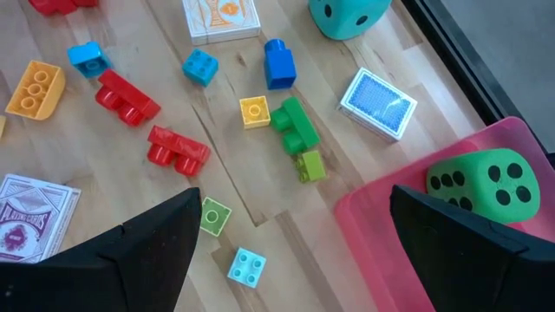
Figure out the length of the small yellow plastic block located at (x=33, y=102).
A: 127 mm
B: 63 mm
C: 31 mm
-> B
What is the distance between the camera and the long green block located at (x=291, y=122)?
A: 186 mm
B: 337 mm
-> B
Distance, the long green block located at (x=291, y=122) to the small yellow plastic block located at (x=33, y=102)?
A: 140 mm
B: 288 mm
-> B
